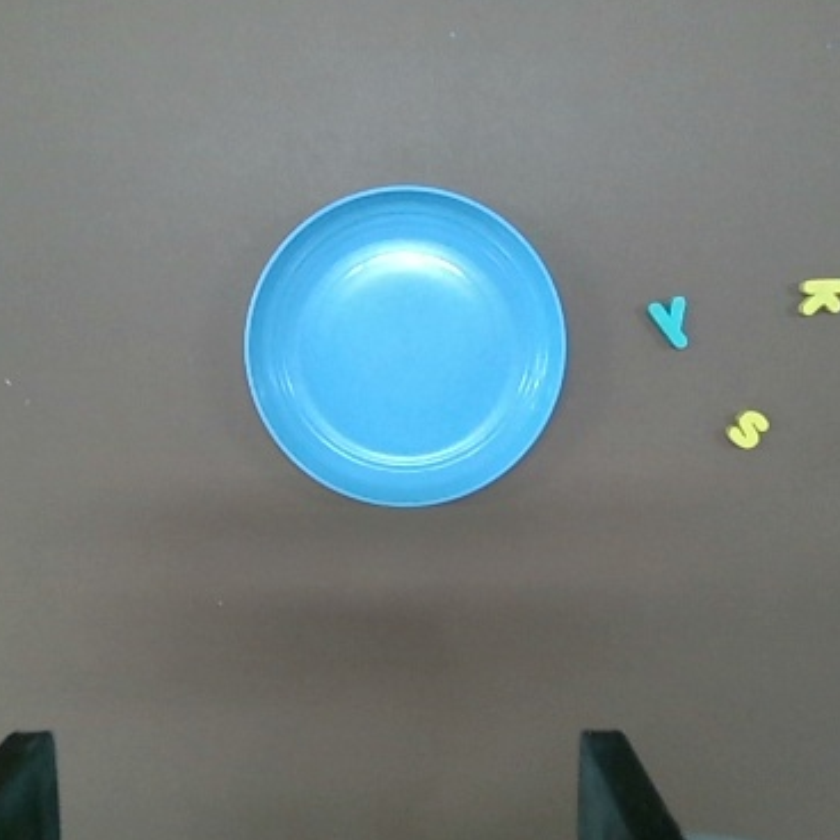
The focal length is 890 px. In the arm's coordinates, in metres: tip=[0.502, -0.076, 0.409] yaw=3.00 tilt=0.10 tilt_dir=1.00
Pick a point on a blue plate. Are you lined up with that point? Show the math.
Blue plate: at (407, 336)
Where the gripper would land: (386, 400)
Gap right in the image ≈ 0.015 m
Gap up in the image ≈ 0.039 m
Image right, in the arm's axes = (cos(yaw), sin(yaw)) = (cos(3.00), sin(3.00)) = (-0.990, 0.141)
Image up, in the arm's axes = (-sin(yaw), cos(yaw)) = (-0.141, -0.990)
Move = gap right · image right + gap up · image up = 0.015 · (-0.990, 0.141) + 0.039 · (-0.141, -0.990) = (-0.020, -0.036) m
Target = tip + move = (0.502, -0.076) + (-0.020, -0.036) = (0.482, -0.112) m
Distance to move = √((-0.020)² + (-0.036)²) = 0.041 m
Lined up (within 0.02 m)? 0.041 ≥ 0.02, so no
